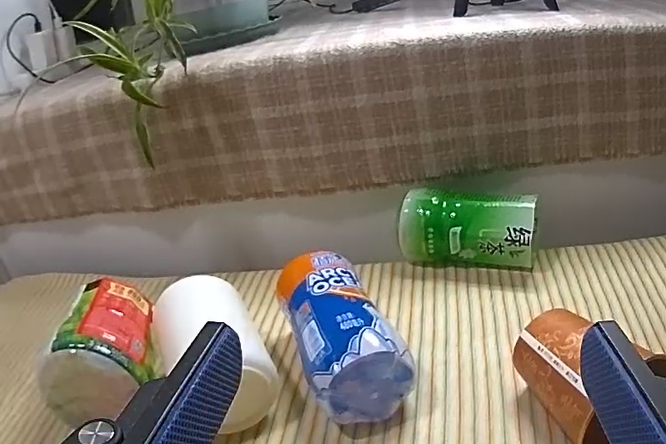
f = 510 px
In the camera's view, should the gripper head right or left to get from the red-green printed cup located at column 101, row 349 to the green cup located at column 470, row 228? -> Right.
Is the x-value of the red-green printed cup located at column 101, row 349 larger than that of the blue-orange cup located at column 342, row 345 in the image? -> No.
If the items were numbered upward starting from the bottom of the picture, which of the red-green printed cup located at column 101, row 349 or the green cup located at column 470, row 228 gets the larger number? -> The green cup.
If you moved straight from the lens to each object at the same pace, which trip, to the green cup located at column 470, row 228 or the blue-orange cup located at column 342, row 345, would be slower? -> The green cup.
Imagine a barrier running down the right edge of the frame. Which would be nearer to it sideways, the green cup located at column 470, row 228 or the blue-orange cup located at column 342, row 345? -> The green cup.
